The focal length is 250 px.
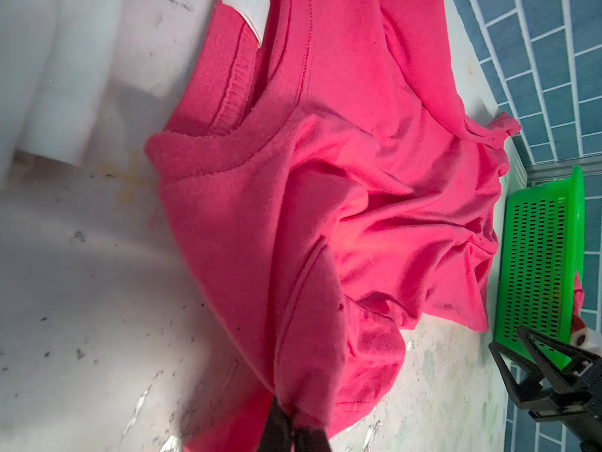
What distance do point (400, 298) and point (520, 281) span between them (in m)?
0.392

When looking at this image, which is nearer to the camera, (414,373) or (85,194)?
(85,194)

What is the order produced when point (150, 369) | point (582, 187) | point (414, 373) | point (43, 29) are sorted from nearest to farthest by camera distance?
1. point (43, 29)
2. point (150, 369)
3. point (414, 373)
4. point (582, 187)

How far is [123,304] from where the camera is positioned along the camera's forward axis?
105 mm

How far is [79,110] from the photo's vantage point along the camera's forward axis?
3.62 inches

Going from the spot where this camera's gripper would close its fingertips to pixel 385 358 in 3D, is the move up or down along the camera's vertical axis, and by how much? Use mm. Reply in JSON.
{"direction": "down", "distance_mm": 32}

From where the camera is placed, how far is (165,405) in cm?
11.4

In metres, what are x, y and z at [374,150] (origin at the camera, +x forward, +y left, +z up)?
(0.201, -0.056, 0.052)

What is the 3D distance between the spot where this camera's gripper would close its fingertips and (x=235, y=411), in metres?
0.073

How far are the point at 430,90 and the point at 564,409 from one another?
0.377m

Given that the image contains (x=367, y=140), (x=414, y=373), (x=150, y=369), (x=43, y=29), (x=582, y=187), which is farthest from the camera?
(x=582, y=187)

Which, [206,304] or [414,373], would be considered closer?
[206,304]

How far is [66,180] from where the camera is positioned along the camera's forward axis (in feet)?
0.313

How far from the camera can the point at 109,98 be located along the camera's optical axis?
0.106 meters

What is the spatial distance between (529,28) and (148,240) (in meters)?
0.563

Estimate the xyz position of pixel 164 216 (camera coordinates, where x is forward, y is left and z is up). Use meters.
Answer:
(0.118, 0.065, 0.004)

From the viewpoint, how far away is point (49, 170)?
0.092 meters

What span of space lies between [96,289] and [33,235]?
28 mm

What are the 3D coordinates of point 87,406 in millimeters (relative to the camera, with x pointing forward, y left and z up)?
(95, 88, -69)

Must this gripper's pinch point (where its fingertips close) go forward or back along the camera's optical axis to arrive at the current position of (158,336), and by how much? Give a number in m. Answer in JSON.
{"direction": "forward", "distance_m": 0.024}

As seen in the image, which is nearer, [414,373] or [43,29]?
[43,29]

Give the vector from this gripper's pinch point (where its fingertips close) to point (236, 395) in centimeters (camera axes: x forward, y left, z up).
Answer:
(4.9, 3.3, -3.4)

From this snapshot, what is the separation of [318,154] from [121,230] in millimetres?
112

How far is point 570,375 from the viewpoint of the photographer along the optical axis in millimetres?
297

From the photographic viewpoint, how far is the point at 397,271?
24.7 centimetres

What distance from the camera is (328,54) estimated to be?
180mm

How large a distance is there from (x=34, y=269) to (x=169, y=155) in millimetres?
63
